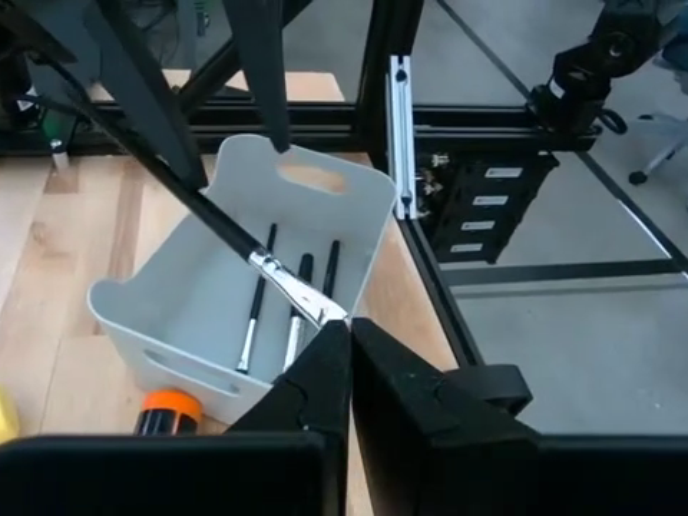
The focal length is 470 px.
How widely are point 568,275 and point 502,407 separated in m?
1.532

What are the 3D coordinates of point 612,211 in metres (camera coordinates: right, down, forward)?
(1.124, -0.196, 2.023)

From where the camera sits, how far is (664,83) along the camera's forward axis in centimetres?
310.4

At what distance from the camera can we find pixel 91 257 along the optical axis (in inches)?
14.02

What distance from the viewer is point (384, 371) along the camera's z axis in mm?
77

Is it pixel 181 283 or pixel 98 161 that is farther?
pixel 98 161

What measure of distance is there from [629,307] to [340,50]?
187.7 centimetres

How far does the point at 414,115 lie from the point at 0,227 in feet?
1.413

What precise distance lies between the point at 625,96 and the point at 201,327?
328.8 cm

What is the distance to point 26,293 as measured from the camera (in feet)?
1.060

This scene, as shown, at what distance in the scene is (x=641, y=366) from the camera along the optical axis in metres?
1.459

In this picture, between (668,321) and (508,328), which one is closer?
(508,328)

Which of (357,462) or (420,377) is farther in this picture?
(357,462)

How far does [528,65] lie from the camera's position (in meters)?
2.920

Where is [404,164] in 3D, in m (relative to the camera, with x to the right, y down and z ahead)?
(0.057, -0.089, 0.447)

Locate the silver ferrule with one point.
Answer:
[277,275]

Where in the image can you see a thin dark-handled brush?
(208,215)

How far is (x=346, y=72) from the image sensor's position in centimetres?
236.9

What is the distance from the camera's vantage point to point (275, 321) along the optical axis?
0.336m
